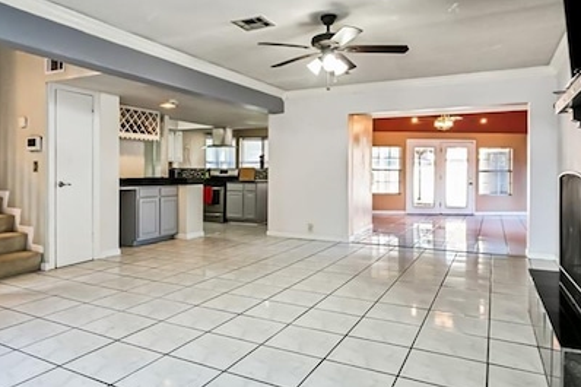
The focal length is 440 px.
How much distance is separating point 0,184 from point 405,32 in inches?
205

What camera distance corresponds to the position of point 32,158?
506 cm

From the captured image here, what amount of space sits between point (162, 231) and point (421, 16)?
198 inches

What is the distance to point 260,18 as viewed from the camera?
379cm

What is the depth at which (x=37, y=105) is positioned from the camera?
16.4ft

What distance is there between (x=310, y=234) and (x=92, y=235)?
3.38 meters

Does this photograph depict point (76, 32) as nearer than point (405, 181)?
Yes

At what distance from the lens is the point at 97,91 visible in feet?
18.0

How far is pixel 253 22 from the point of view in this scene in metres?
3.90

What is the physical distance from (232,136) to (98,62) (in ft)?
23.1

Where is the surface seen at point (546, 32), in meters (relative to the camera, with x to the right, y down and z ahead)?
(2.47, -1.57, 4.40)

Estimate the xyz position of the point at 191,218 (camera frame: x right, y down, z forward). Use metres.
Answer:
(-1.72, 0.42, 7.45)

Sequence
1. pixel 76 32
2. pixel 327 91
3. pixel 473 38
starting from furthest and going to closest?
pixel 327 91, pixel 473 38, pixel 76 32

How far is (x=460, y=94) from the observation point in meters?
6.22

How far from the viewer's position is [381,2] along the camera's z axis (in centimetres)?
351

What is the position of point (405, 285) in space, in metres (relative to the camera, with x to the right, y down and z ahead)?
(1.14, 0.92, 4.54)

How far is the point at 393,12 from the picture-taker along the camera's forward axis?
3738 mm

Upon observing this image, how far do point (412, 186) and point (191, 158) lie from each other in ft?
19.5

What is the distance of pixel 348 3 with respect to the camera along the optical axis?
3.52 metres

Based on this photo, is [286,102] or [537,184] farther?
[286,102]

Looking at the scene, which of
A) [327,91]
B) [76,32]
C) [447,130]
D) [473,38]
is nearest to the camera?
[76,32]

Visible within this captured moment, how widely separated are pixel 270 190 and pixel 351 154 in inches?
60.3

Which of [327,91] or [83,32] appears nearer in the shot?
[83,32]
